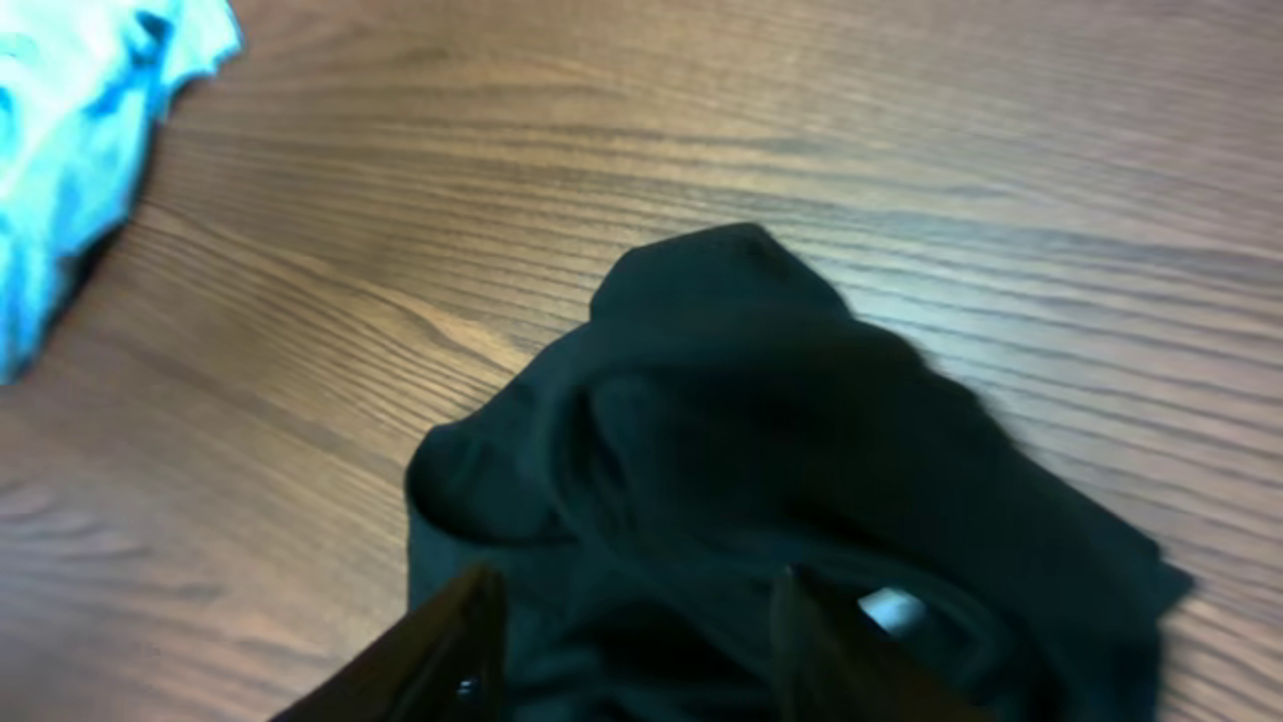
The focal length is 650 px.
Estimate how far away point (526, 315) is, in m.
0.290
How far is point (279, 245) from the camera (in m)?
0.326
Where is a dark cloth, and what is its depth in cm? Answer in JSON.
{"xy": [728, 440], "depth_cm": 24.9}
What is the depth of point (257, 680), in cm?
30.3
